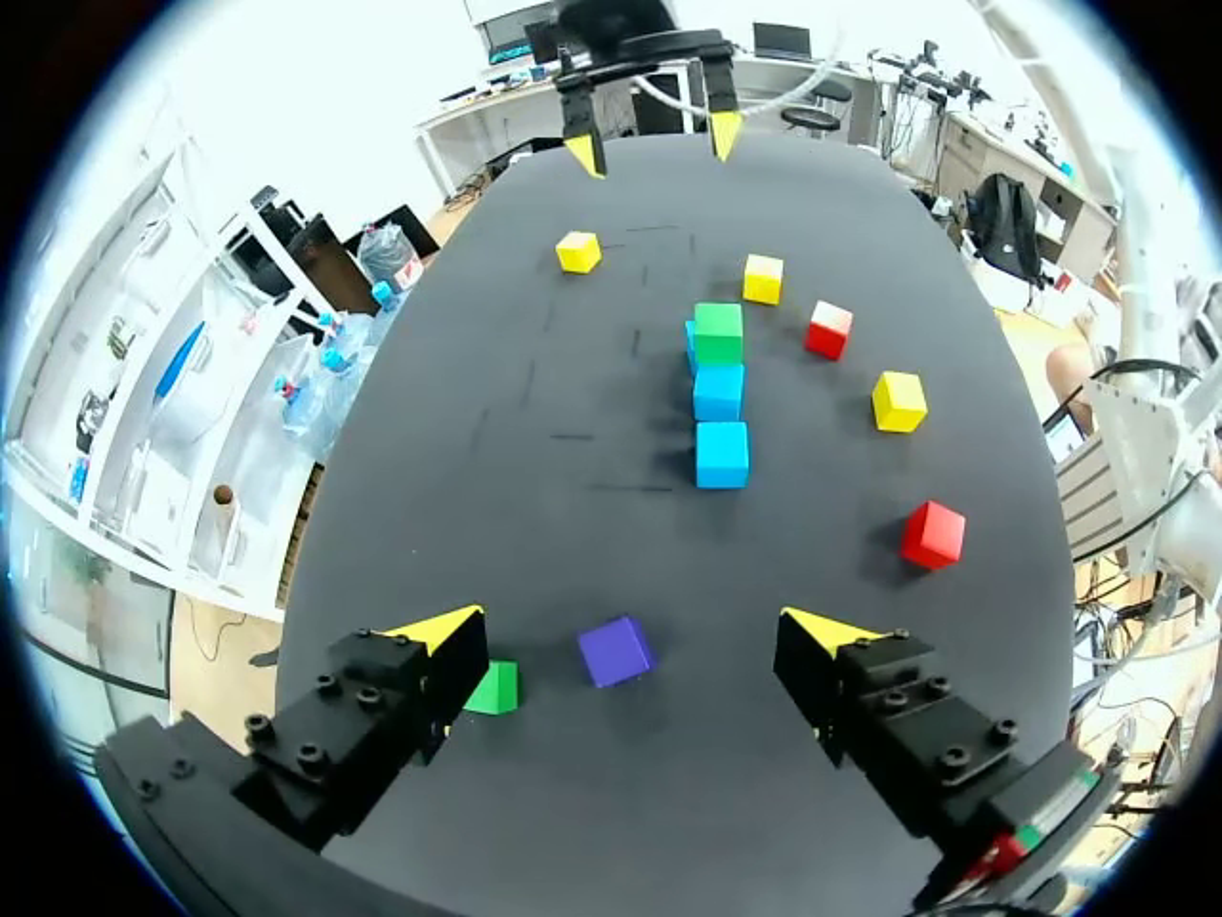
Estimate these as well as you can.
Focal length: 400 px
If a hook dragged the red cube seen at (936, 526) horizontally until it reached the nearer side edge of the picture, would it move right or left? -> right
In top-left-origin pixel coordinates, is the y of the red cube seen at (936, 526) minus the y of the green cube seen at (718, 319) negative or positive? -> positive
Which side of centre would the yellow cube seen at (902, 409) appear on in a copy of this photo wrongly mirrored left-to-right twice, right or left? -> right
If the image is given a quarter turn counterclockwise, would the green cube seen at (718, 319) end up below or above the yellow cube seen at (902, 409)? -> below
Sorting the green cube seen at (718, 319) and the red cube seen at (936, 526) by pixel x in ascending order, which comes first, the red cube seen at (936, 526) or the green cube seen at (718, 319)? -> the green cube
